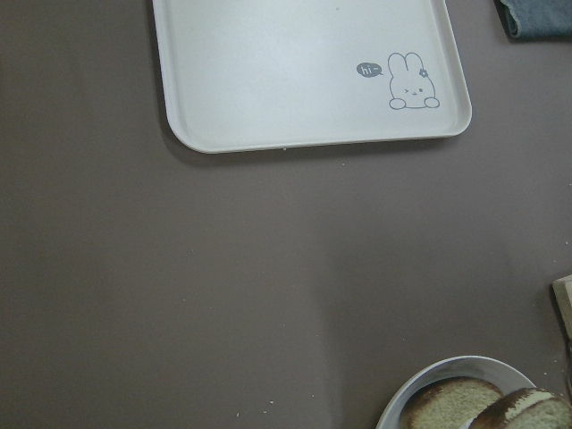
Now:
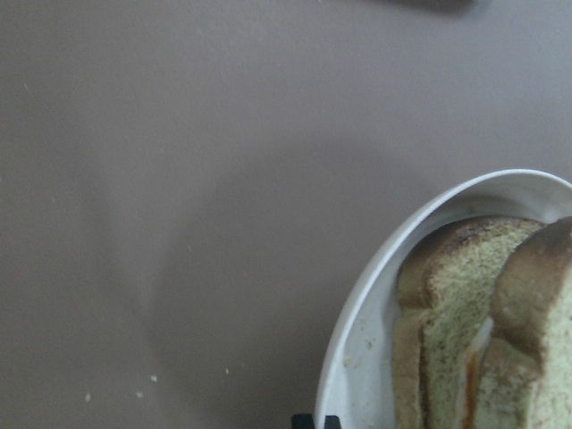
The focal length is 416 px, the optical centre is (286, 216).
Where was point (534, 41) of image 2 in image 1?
[475, 95]
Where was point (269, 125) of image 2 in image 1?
[297, 188]
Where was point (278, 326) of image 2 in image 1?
[322, 312]
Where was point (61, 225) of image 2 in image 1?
[189, 264]
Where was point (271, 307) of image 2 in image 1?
[316, 300]
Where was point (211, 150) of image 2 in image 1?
[265, 209]
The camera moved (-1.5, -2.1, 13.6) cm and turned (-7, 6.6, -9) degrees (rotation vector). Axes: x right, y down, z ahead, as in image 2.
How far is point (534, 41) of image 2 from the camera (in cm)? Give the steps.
Match in image 1: (475, 95)
Lens distortion: small
Without the rotation = (475, 95) rotated by (7, -6.6, 9) degrees = (446, 73)
Parallax in x = 446 − 534 = -88 px
Pixels from centre = 446 − 286 = 160 px
Depth = (focal length × move right − pixels from centre × move ahead) / parallax = (416 × (-1.5) − 160 × 13.6) / (-88) = (-624 − 2176) / (-88) = -2800 / (-88) = 31.8 cm
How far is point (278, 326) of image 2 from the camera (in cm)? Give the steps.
Match in image 1: (322, 312)
Lens distortion: small
Without the rotation = (322, 312) rotated by (7, -6.6, 9) degrees = (263, 260)
Parallax in y = 260 − 326 = -66 px
Pixels from centre = 260 − 216 = 44 px
Depth = (focal length × move down − pixels from centre × move ahead) / parallax = (416 × (-2.1) − 44 × 13.6) / (-66) = (-873.6 − 598.4) / (-66) = -1472 / (-66) = 22.3 cm
